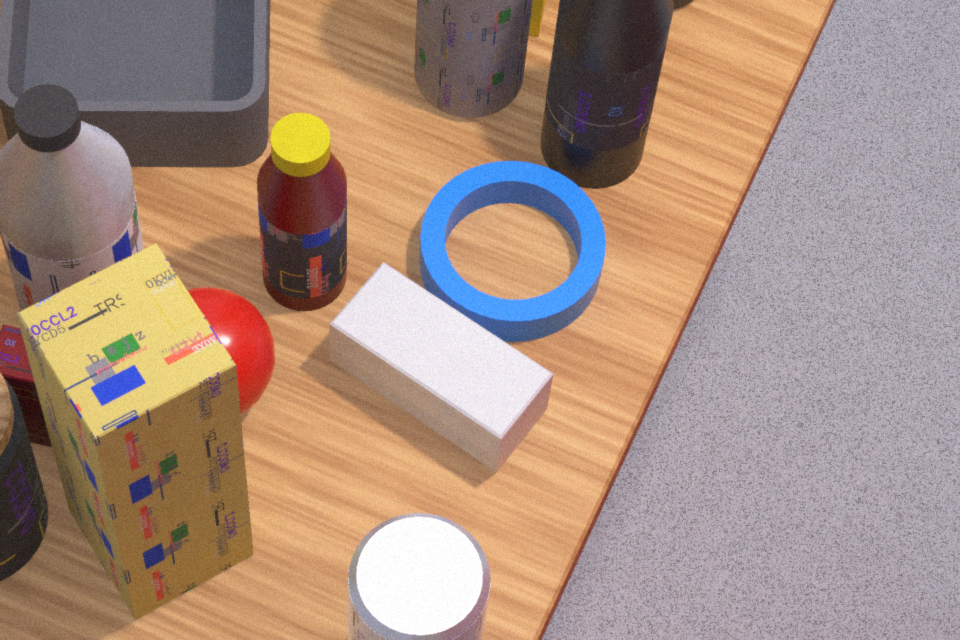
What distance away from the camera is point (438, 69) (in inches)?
50.15

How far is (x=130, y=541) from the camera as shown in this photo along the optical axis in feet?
3.520

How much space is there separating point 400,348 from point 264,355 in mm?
71

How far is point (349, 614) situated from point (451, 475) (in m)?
0.155

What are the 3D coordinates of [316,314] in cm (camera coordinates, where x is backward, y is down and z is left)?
(-124.6, -0.3, 9.0)

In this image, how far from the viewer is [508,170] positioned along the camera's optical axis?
126.9 cm

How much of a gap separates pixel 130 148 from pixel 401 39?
0.586 ft

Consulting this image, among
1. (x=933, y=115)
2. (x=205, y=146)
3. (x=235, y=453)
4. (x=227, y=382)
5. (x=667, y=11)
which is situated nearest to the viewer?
(x=227, y=382)

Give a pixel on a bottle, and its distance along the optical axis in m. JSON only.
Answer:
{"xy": [63, 197], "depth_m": 1.087}

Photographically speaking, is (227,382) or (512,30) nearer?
(227,382)

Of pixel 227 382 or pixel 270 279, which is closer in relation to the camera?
pixel 227 382

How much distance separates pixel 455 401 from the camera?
1176 mm

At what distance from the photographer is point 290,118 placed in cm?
114.0

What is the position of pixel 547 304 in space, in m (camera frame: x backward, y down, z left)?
(-1.229, -0.008, -0.037)

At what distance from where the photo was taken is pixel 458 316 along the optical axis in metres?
1.200

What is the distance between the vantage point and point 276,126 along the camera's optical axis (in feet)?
3.732

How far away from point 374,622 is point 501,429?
0.552 ft

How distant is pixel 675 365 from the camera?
2174 millimetres
